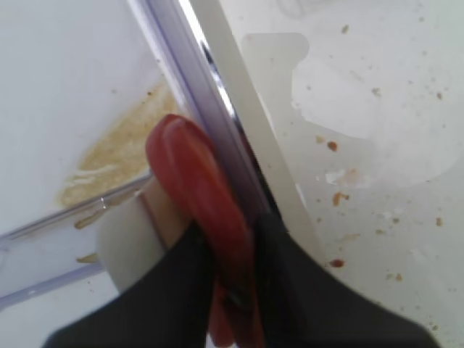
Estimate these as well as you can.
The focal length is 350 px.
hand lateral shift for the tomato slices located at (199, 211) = Left: 1 cm.
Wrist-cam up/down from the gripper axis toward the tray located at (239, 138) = Up.
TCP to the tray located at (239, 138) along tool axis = 4 cm.
